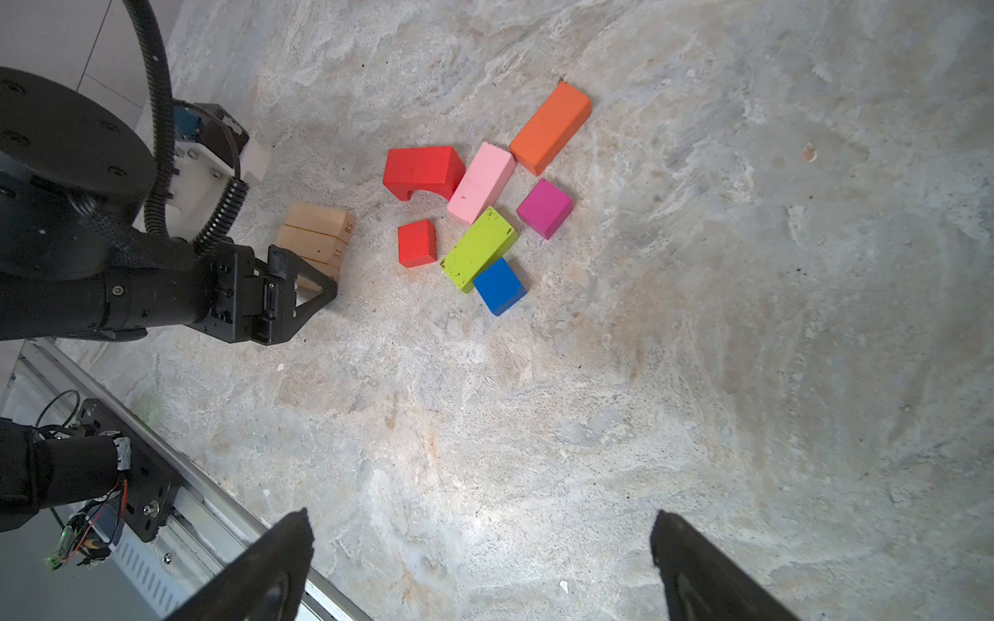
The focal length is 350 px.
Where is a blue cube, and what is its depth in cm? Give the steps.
Pixel: (498, 285)
Opposite edges: (486, 269), (512, 305)
Apparent span = √((512 - 486)² + (305 - 269)²) = 44 px
Actual span ≈ 3.3 cm
Depth = focal length × actual span / apparent span = 350 × 3.3 / 44 = 26.2 cm
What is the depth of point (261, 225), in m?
0.385
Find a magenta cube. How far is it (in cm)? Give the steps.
Pixel: (546, 205)
Opposite edges: (528, 195), (563, 222)
Apparent span = √((563 - 528)² + (222 - 195)²) = 44 px
Actual span ≈ 3.3 cm
Depth = focal length × actual span / apparent span = 350 × 3.3 / 44 = 26.2 cm
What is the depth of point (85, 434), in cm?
41.7
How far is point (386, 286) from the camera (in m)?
0.317
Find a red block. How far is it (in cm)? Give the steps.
Pixel: (429, 169)
Opposite edges: (384, 175), (464, 171)
Apparent span = √((464 - 384)² + (175 - 171)²) = 80 px
Actual span ≈ 7.0 cm
Depth = focal length × actual span / apparent span = 350 × 7.0 / 80 = 30.6 cm
